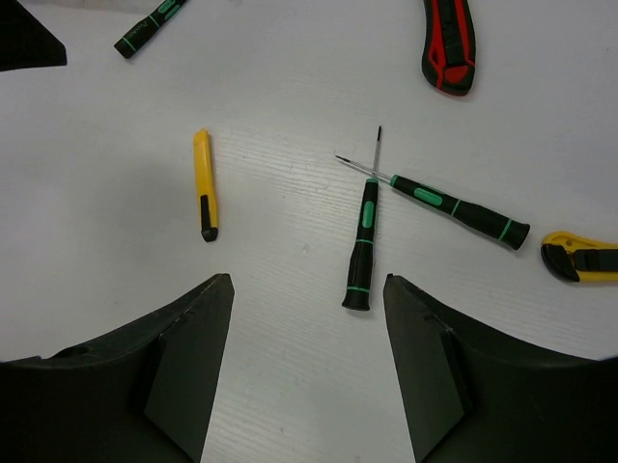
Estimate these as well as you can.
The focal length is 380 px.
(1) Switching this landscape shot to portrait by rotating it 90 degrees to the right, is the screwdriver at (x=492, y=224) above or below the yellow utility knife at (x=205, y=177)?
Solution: below
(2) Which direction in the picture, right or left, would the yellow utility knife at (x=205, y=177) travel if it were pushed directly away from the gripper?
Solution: left
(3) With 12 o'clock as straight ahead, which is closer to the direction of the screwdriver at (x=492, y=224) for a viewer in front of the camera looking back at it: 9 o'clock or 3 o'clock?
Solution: 9 o'clock
